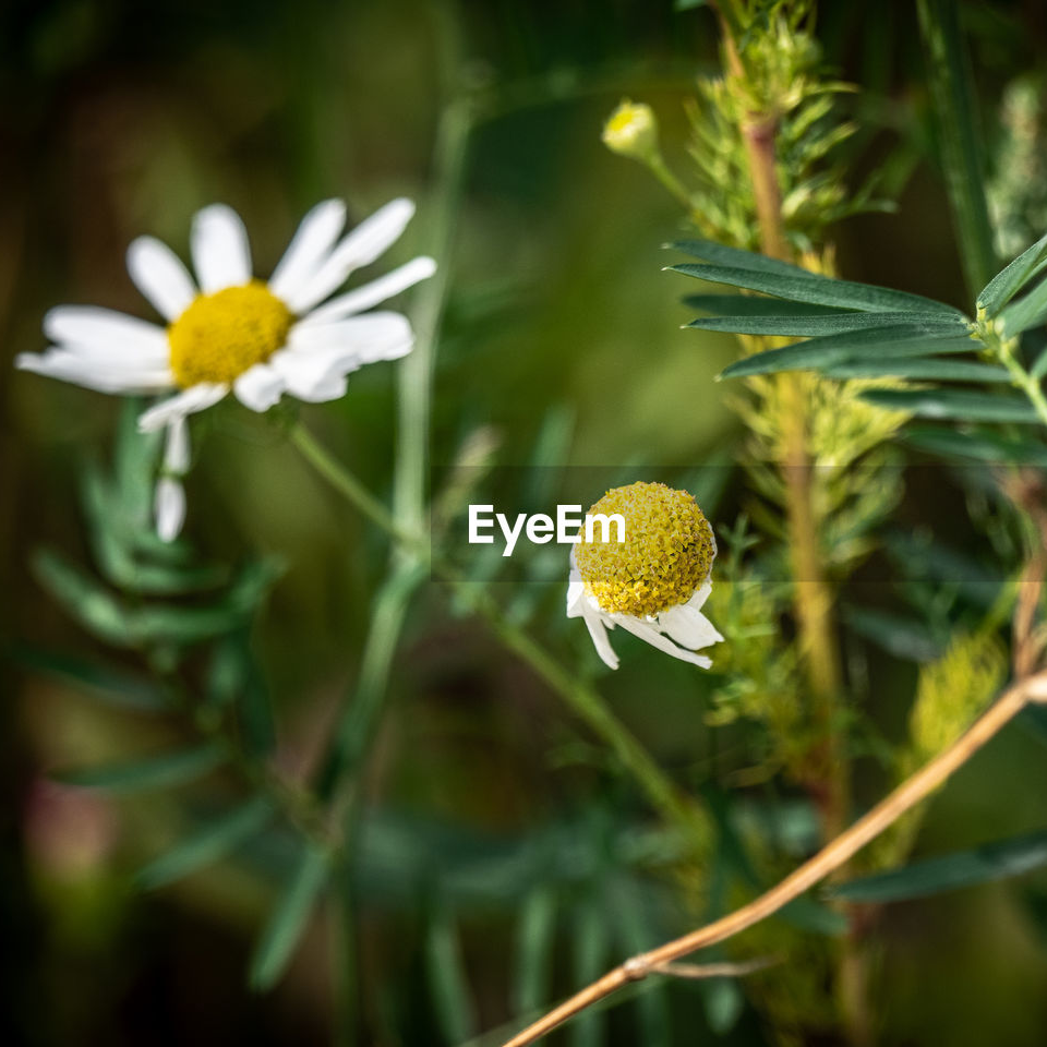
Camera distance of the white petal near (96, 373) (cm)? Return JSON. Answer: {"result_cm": 10.5}
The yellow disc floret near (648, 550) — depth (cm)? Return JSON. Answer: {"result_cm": 8.8}
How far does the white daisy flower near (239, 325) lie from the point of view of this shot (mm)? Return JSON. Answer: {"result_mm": 108}
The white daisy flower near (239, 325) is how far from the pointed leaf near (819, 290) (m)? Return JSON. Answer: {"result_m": 0.045}
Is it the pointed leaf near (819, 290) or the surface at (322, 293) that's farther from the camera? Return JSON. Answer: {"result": "surface at (322, 293)"}
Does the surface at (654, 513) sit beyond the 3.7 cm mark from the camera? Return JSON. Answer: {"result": true}
